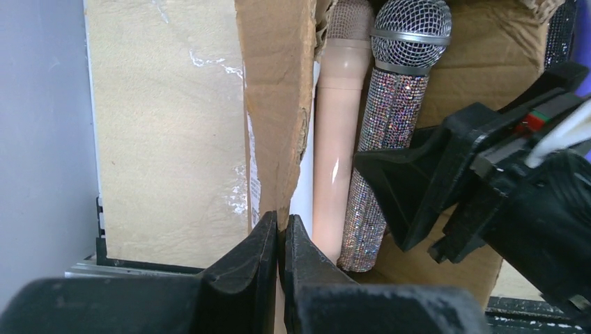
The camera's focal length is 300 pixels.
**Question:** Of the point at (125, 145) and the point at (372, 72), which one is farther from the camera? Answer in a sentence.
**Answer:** Of the point at (372, 72) and the point at (125, 145), the more distant from the viewpoint is the point at (125, 145).

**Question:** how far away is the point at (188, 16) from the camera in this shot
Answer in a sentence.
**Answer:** The camera's distance to the point at (188, 16) comes out to 11.2 inches.

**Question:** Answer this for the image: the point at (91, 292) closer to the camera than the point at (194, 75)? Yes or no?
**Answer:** Yes.

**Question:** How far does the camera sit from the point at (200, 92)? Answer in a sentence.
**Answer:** The point at (200, 92) lies at roughly 11.8 inches from the camera.

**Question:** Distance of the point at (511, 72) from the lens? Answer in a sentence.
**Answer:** The point at (511, 72) has a depth from the camera of 7.5 inches.

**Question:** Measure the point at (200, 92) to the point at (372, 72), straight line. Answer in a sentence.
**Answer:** The distance separating the point at (200, 92) and the point at (372, 72) is roughly 6.8 inches.

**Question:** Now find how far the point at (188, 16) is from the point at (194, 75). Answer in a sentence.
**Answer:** A straight line from the point at (194, 75) to the point at (188, 16) would be 2.1 inches long.

